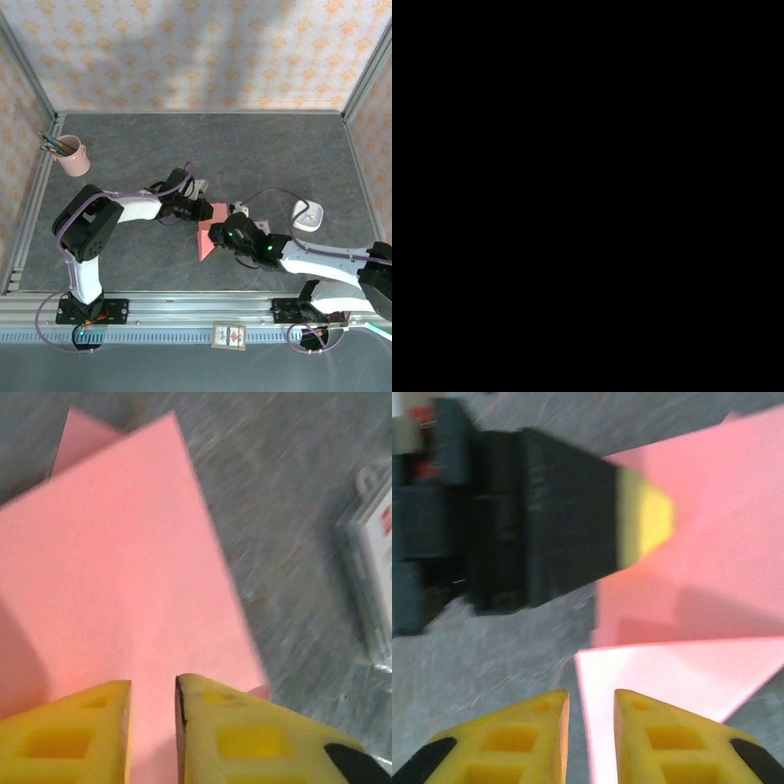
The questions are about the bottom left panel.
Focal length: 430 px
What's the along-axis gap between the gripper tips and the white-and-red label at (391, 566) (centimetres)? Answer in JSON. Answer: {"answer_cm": 11.3}
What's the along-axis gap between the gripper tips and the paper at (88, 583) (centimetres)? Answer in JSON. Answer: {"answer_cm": 2.1}
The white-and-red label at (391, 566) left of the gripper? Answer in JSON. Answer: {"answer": false}
